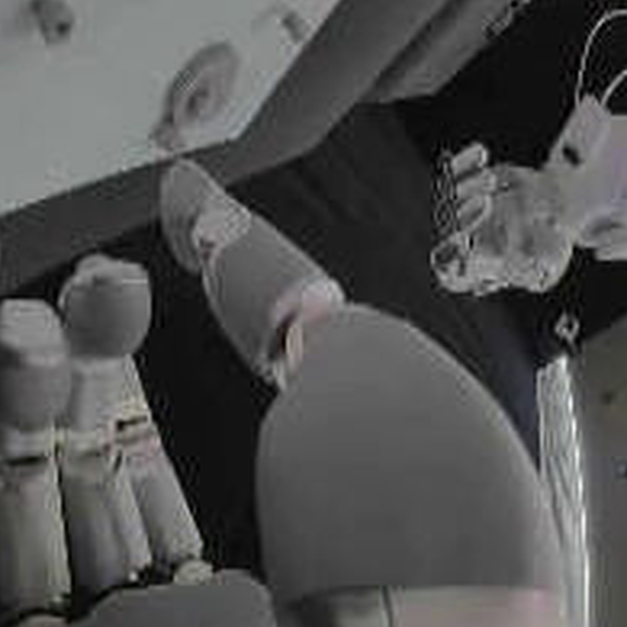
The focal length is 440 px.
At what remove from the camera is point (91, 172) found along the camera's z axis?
258 millimetres

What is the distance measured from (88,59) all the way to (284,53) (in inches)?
8.99

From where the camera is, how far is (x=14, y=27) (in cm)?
11.8

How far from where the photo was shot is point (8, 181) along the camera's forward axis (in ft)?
0.62

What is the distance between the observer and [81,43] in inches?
6.32

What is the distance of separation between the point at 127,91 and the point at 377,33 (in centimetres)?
44.2

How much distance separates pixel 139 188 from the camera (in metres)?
0.37

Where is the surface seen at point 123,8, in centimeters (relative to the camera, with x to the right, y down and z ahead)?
(-8.0, -11.3, 16.6)

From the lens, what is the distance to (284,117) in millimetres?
558

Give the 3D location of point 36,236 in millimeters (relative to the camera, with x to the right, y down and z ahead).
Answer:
(-199, -47, 271)

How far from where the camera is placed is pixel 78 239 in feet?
1.10

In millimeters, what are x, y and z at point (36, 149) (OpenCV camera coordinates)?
(-144, -73, 194)

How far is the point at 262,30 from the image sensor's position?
300 millimetres

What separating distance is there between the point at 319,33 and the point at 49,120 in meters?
0.30

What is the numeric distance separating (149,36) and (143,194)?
0.20 metres

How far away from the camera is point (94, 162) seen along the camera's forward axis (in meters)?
0.25
